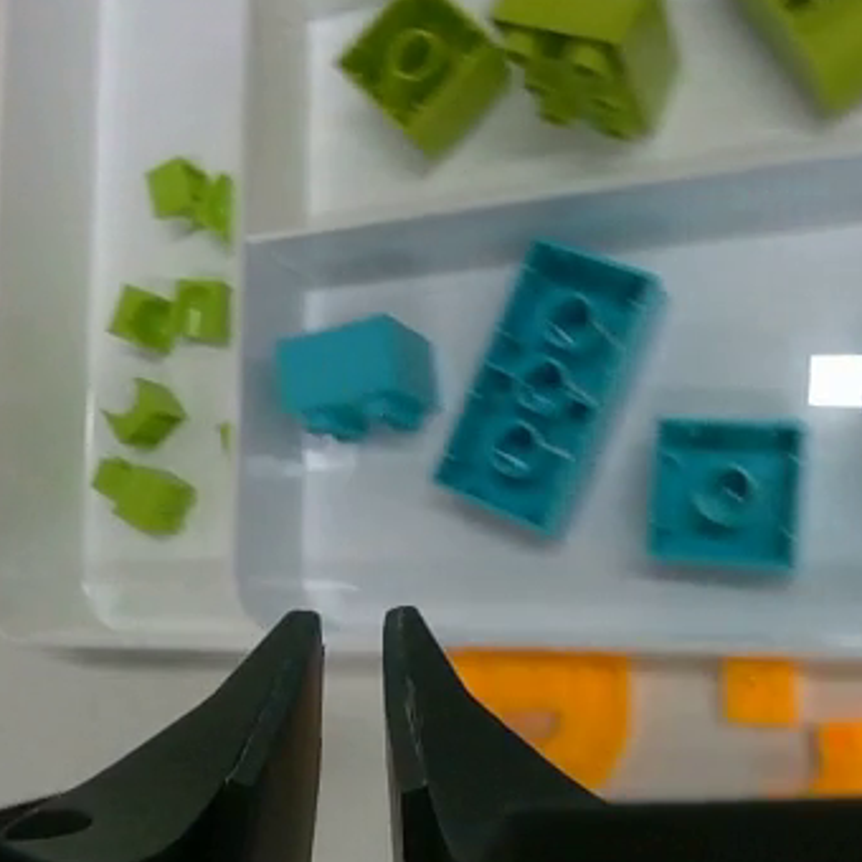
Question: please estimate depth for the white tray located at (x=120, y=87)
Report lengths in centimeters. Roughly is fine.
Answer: It's 32 cm away.

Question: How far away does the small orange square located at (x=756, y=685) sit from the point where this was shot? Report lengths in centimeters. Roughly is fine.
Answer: Somewhere near 23 cm.

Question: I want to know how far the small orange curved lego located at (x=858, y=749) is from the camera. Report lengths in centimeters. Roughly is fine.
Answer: Approximately 22 cm.

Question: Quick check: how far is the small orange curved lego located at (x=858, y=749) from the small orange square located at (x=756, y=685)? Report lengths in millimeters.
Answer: ~24 mm

